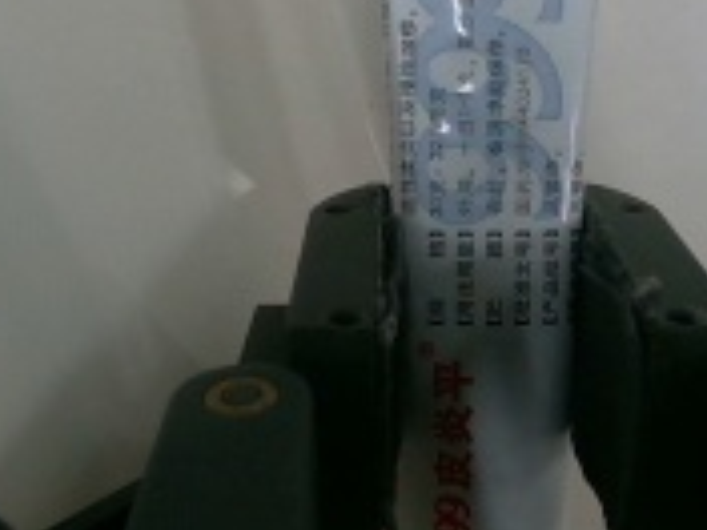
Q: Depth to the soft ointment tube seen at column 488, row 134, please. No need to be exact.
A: 8 centimetres
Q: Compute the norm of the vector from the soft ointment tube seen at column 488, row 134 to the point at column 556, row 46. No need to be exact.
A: 1 centimetre
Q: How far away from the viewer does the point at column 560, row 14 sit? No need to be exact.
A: 7 centimetres
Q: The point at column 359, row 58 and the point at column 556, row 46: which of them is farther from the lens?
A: the point at column 359, row 58
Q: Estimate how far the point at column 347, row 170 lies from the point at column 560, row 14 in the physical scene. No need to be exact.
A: 10 centimetres
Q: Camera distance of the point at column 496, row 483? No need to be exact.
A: 10 centimetres
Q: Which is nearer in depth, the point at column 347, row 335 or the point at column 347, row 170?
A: the point at column 347, row 335
